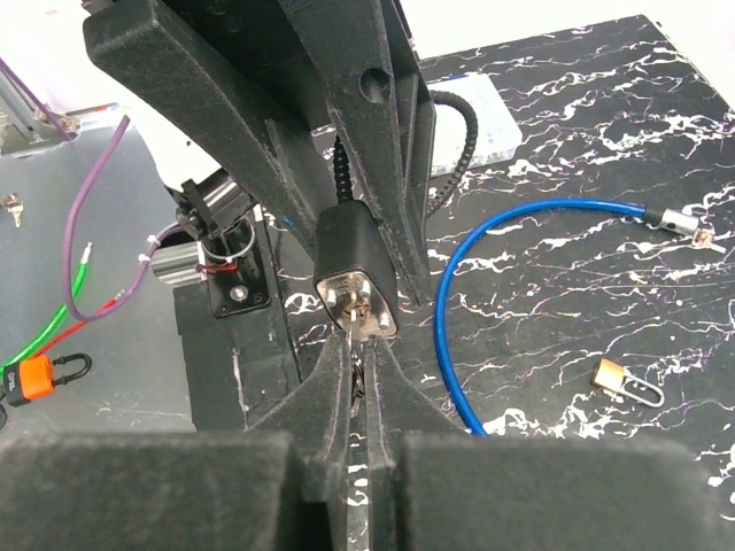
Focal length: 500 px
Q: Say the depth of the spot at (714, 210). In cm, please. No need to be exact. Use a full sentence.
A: The depth of the spot at (714, 210) is 64 cm.
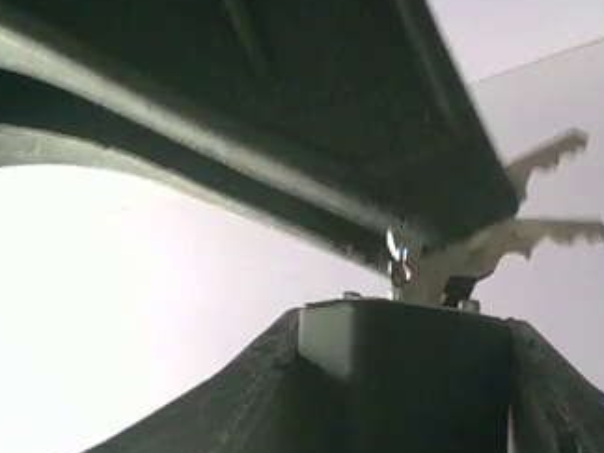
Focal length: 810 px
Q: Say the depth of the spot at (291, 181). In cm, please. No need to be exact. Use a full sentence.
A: The depth of the spot at (291, 181) is 11 cm.
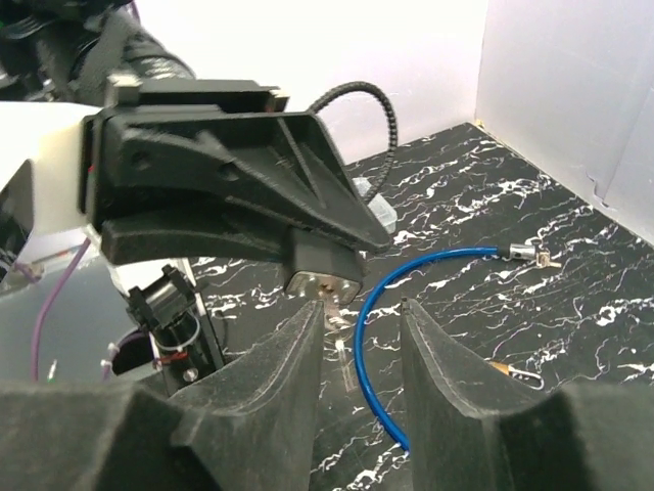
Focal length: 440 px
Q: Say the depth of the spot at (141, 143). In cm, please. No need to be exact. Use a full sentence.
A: The depth of the spot at (141, 143) is 16 cm.
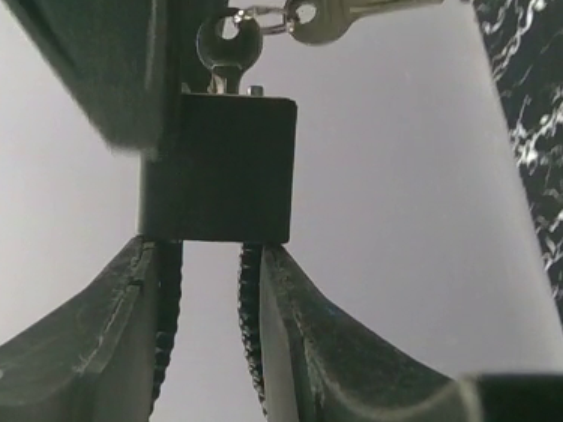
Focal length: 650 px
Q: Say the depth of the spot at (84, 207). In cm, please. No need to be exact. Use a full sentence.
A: The depth of the spot at (84, 207) is 81 cm.
